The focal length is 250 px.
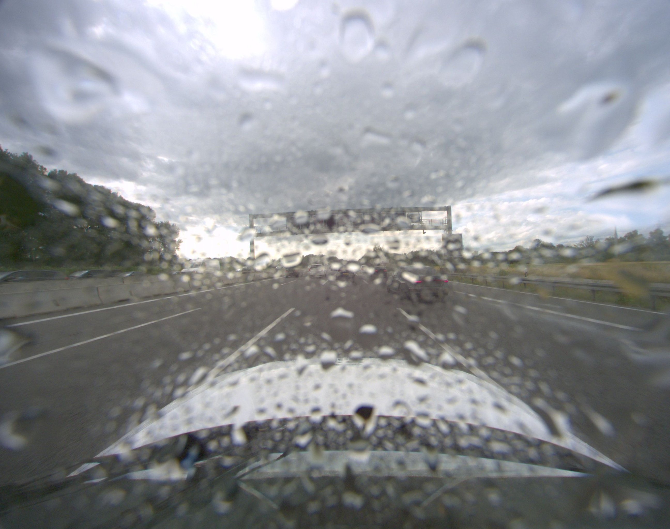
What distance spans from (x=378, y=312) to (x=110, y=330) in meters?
7.36

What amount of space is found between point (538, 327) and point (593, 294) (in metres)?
9.50

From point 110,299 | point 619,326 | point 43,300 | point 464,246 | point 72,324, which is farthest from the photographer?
point 464,246

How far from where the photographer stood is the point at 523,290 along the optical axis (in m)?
15.2

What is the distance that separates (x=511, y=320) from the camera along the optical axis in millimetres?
6834

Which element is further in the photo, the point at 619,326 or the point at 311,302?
the point at 311,302

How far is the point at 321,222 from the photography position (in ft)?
111

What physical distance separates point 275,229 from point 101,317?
27.9 metres

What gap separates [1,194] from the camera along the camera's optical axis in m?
65.5

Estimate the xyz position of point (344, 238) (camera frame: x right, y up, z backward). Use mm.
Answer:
(635, 3235, -33621)

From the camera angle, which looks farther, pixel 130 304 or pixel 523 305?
pixel 130 304

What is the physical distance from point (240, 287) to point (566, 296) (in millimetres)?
20153

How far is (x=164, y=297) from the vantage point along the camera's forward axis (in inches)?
531

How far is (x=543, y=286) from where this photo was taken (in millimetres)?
14074

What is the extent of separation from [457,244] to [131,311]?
33.3 m

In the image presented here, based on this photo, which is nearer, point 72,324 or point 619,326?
point 619,326

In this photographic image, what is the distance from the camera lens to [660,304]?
9331mm

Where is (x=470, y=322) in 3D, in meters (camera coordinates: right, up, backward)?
(3.49, -1.56, -6.68)

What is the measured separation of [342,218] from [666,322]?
29.4 metres

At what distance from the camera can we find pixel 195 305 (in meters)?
10.4

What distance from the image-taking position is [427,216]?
33.1 metres

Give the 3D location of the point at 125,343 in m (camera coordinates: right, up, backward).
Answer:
(-4.49, -1.67, -5.25)

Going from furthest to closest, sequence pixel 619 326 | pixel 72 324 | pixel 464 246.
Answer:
pixel 464 246 → pixel 72 324 → pixel 619 326
